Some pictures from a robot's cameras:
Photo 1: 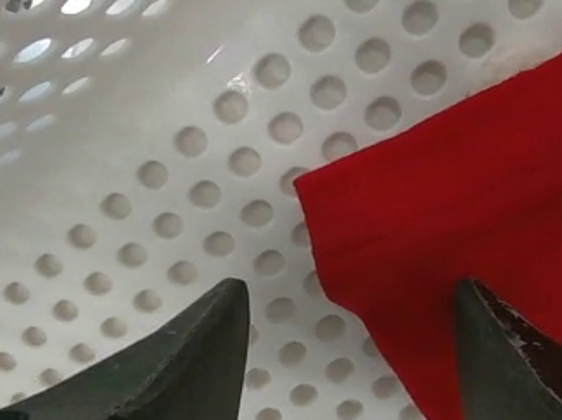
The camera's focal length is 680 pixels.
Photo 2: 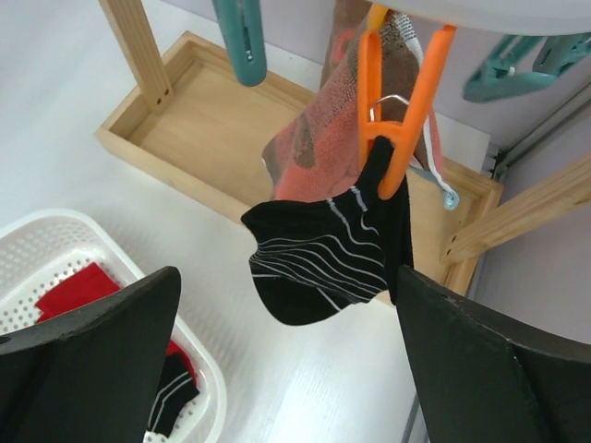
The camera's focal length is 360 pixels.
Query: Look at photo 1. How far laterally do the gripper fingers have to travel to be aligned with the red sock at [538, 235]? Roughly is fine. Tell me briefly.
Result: About 40 millimeters right, I think.
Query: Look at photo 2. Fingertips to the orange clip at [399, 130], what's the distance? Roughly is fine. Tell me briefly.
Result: approx 71 millimeters
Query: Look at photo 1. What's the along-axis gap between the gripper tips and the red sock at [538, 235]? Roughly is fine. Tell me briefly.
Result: Around 6 millimeters forward.
